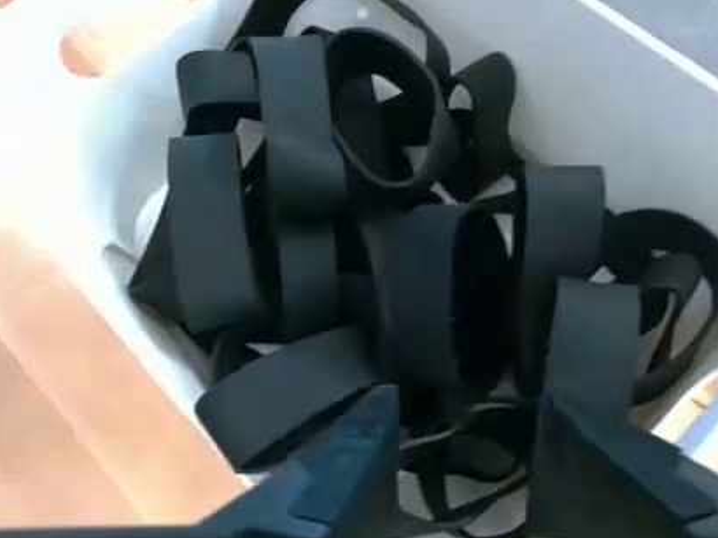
Required end-effector translation to the white basket at (41, 137)? Measure in cm. A rough figure will do. Answer in JSON. Use signs: + is right and down and forward.
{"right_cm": -12, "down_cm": -5, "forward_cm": 8}
